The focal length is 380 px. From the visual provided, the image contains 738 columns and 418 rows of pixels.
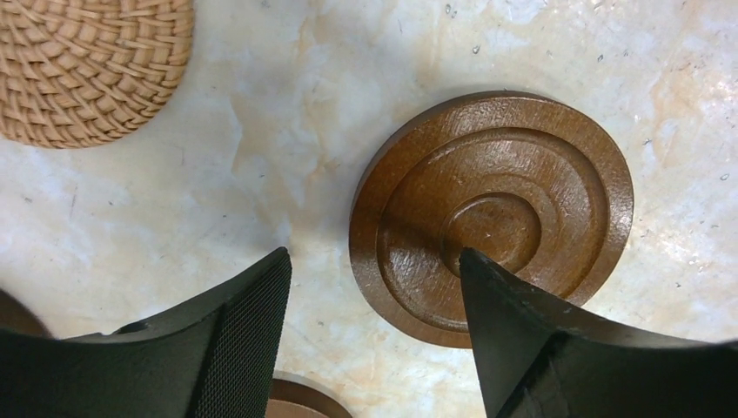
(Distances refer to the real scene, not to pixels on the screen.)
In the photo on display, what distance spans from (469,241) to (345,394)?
10.6 centimetres

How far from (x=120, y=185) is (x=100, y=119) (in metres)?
0.026

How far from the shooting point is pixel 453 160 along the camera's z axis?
13.1 cm

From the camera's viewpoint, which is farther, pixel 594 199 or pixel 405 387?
pixel 405 387

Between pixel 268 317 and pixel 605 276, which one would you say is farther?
pixel 605 276

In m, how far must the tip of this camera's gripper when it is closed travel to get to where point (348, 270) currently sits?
0.016

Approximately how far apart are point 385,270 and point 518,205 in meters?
0.057

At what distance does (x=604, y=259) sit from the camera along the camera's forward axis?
0.500 feet

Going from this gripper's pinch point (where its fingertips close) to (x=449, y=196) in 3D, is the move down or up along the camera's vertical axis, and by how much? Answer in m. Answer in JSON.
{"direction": "up", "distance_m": 0.024}

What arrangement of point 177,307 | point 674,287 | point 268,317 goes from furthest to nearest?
point 674,287
point 268,317
point 177,307

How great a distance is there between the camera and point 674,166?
14.5cm

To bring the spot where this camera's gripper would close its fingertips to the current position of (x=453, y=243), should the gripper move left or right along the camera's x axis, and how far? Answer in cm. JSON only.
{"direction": "right", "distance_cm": 3.1}

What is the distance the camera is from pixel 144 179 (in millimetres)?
139

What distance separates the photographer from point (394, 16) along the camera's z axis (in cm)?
12.0

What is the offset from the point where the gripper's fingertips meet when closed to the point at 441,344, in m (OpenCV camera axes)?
(0.029, 0.040, 0.015)

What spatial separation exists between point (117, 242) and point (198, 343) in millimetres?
107

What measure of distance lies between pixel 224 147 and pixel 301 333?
0.091m

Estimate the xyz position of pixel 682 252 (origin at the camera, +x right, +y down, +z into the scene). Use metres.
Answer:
(0.135, 0.019, 0.163)

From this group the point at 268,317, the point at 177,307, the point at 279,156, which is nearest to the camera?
the point at 177,307

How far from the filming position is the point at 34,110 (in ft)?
0.404

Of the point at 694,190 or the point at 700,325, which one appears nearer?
the point at 694,190

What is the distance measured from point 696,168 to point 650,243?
0.035 m

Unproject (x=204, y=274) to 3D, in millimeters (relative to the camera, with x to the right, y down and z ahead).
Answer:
(-72, 28, 157)

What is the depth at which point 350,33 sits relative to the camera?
121 mm

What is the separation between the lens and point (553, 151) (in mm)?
132

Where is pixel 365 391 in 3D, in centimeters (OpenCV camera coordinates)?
(-0.5, 9.3, 19.1)

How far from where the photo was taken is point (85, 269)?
0.506 ft
